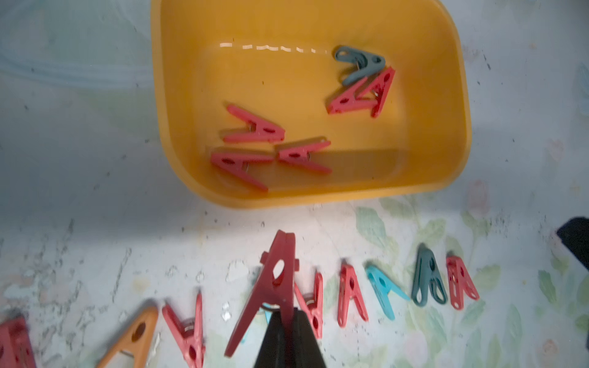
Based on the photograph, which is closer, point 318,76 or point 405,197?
point 318,76

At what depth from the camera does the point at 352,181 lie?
0.221 metres

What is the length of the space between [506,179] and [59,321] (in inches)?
19.74

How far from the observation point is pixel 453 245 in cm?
25.3

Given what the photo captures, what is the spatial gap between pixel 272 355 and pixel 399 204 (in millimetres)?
219

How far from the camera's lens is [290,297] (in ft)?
0.283

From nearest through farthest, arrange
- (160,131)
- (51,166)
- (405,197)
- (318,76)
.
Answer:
(160,131)
(51,166)
(318,76)
(405,197)

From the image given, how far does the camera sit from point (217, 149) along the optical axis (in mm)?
188

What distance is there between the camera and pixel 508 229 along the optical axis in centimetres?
27.7

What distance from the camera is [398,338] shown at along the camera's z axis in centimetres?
22.6

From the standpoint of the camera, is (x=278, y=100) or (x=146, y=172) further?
(x=278, y=100)

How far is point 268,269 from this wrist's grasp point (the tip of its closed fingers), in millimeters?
20

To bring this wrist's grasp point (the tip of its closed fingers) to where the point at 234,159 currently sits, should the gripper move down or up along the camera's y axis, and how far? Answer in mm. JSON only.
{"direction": "up", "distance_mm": 80}

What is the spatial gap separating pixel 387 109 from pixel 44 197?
32.6 cm

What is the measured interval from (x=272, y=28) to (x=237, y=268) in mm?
207

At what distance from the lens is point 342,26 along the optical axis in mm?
193

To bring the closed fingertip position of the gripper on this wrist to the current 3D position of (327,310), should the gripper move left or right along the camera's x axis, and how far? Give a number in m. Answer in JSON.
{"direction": "right", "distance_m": 0.039}

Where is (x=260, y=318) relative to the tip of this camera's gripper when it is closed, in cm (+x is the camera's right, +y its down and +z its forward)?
(-2.6, 5.6, 9.6)

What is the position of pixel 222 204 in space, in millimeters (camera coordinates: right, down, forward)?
(-41, 6, 129)

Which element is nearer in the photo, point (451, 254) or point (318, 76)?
point (318, 76)

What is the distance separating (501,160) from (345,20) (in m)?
0.279

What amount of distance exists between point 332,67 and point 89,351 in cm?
32.2

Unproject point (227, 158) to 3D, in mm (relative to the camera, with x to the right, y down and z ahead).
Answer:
(-54, -30, 185)

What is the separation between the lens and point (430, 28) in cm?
18.7

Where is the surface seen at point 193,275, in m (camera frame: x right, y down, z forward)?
(-0.083, 0.065, 0.180)

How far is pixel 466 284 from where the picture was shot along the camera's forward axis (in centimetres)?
24.4

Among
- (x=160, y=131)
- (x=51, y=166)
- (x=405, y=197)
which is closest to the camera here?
(x=160, y=131)
